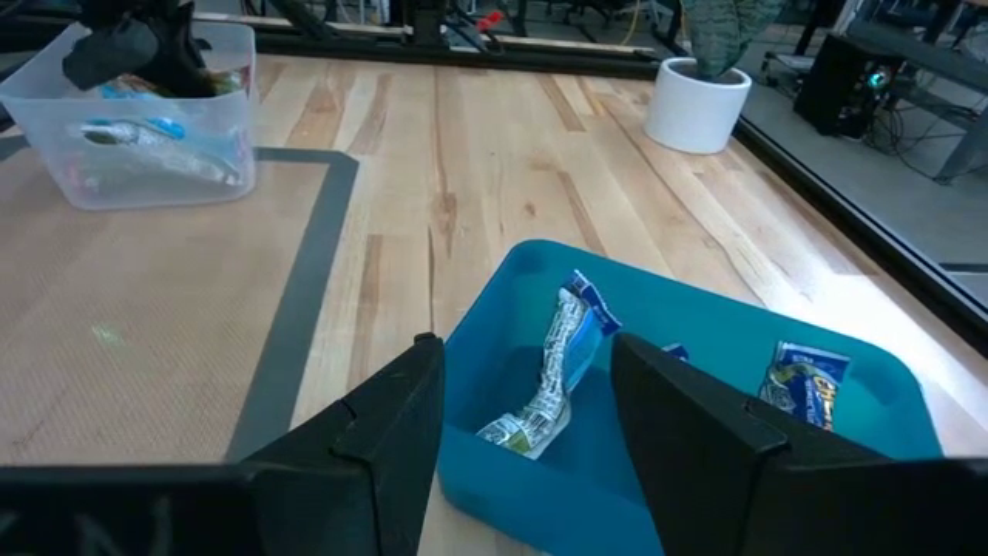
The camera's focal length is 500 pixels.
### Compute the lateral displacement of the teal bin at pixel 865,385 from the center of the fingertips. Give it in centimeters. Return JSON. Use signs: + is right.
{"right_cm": 15.7}

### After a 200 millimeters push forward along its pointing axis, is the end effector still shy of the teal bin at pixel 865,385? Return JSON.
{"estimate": false}

